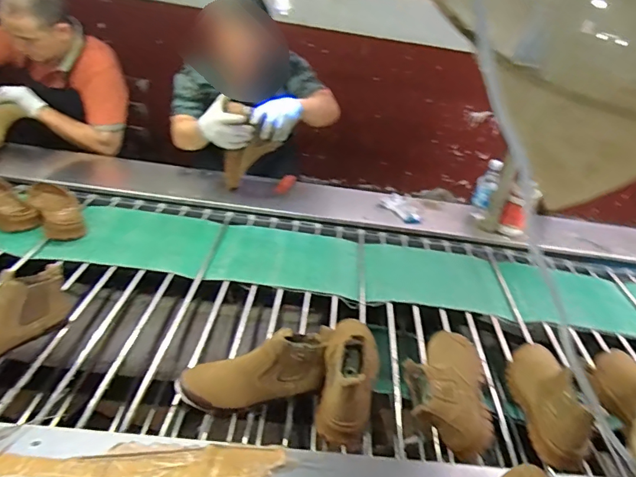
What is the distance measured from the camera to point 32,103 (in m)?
1.433

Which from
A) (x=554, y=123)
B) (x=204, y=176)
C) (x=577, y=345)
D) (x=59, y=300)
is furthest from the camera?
(x=204, y=176)

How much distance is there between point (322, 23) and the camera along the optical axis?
2283 mm

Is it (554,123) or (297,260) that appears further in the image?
(297,260)

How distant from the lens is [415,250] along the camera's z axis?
1410 mm

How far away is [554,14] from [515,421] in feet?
4.347

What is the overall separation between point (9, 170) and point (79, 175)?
0.594 feet

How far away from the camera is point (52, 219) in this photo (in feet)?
4.070

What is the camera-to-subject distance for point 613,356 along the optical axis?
1.034m

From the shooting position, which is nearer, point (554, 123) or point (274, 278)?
point (554, 123)

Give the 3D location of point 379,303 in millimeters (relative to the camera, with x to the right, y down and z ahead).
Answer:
(158, 167, 1180)

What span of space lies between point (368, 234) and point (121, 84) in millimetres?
963

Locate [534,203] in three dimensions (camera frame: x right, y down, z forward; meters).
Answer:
(0.698, -0.112, 1.454)

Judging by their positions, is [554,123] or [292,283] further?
[292,283]

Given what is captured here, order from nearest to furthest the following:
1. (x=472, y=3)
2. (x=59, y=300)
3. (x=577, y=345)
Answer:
(x=472, y=3) < (x=59, y=300) < (x=577, y=345)

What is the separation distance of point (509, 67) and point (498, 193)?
1.165 metres

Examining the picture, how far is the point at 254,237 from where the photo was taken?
1.352 metres

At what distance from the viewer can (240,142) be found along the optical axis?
1391mm

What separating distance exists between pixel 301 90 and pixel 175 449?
1.230 m

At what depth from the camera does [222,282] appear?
1161 mm

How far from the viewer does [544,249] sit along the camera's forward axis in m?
1.547

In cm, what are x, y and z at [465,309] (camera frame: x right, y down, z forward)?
(38.5, 18.4, 118.6)

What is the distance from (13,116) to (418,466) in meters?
1.446
